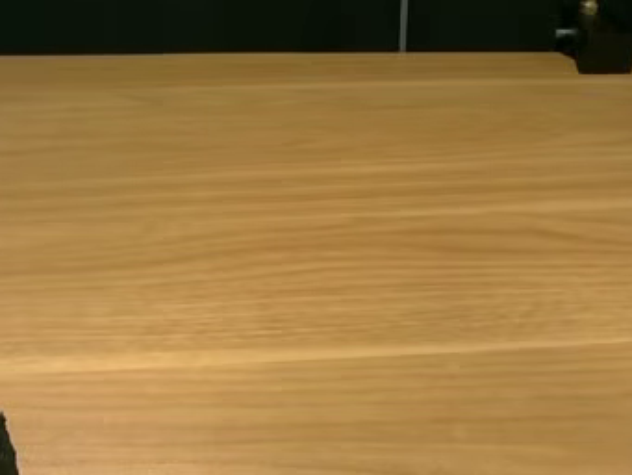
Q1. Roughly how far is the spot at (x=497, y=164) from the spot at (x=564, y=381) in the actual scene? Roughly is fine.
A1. 18 centimetres

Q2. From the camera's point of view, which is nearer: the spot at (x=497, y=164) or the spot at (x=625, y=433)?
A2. the spot at (x=625, y=433)

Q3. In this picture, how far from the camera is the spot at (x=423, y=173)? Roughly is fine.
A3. 44 centimetres

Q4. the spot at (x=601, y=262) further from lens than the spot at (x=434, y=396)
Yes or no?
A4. yes

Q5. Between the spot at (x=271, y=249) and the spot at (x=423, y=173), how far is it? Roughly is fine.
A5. 12 centimetres

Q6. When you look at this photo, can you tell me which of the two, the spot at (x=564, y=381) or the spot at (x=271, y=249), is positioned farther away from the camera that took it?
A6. the spot at (x=271, y=249)

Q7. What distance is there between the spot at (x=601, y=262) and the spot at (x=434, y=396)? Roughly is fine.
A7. 13 centimetres

